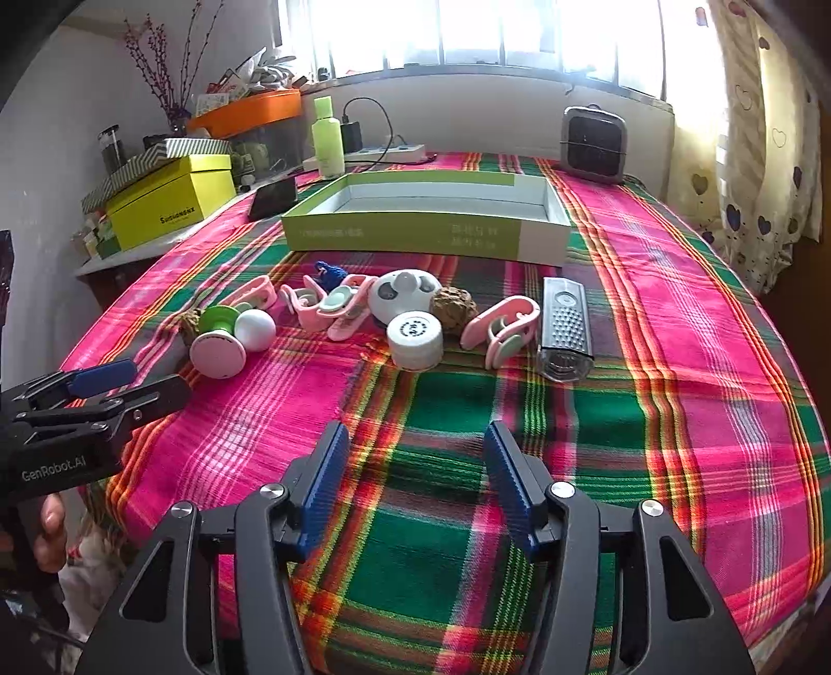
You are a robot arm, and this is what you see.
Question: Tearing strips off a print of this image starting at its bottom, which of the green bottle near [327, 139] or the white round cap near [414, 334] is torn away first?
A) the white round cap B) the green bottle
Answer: A)

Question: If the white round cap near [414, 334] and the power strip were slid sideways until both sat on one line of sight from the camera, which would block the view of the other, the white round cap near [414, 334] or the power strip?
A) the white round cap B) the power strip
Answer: A)

